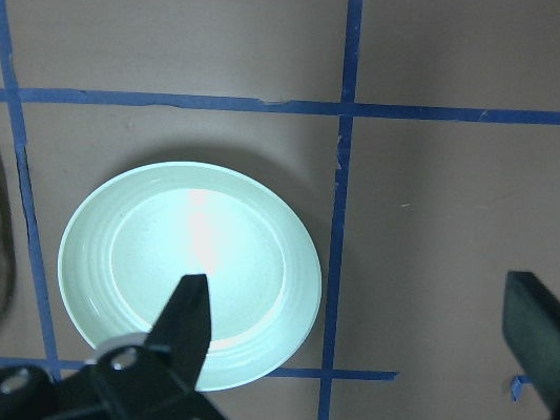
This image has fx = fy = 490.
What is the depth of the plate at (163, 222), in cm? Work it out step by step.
Physical span ≈ 19.4 cm
Edges: (70, 221), (314, 319)
Span in the image = √((314 - 70)² + (319 - 221)²) = 263 px
Distance from the camera = focal length · physical span / span in the image = 490 · 19.4 / 263 = 36.1 cm
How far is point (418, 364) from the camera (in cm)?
42.8
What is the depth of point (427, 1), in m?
0.330
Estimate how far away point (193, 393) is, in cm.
8.4
